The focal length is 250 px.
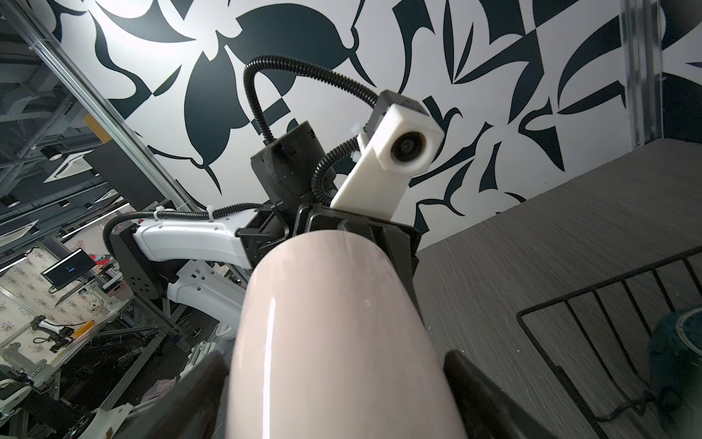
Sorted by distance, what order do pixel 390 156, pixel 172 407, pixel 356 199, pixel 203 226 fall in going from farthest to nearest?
pixel 203 226, pixel 356 199, pixel 390 156, pixel 172 407

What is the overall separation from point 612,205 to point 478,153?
0.805 feet

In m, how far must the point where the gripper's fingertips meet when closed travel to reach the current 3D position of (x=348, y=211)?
0.100

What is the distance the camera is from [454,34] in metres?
0.485

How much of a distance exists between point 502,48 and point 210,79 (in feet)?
2.028

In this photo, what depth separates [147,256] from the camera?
368 millimetres

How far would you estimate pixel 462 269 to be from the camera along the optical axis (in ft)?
1.656

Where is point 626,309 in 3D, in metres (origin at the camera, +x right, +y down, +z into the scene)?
(0.374, 0.105, 0.314)

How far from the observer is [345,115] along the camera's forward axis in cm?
56.3

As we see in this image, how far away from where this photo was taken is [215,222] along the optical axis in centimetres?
32.8

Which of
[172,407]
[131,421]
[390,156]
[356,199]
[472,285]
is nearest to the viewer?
[172,407]

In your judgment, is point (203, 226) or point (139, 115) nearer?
point (203, 226)

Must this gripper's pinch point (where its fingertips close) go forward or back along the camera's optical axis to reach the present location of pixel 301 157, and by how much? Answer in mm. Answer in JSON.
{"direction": "forward", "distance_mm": 131}

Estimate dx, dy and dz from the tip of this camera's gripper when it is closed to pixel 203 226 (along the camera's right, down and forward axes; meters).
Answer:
(-0.173, -0.045, 0.230)

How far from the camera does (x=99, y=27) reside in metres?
0.522

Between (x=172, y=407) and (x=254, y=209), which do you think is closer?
(x=172, y=407)

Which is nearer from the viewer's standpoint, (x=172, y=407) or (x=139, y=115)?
(x=172, y=407)

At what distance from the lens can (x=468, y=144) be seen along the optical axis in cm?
57.5

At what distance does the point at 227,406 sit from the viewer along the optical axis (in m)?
0.072

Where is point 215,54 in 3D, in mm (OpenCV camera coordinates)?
(-255, -337, 527)

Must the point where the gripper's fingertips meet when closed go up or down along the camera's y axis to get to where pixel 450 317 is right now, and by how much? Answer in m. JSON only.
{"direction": "down", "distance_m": 0.110}

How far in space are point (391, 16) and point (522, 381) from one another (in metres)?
0.607

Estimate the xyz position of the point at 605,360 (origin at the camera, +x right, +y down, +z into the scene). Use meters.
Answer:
(0.320, 0.153, 0.290)

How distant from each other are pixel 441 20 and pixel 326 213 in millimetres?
523

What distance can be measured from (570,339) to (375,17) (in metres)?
0.593

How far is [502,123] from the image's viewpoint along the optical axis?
551 millimetres

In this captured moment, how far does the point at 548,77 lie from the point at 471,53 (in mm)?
169
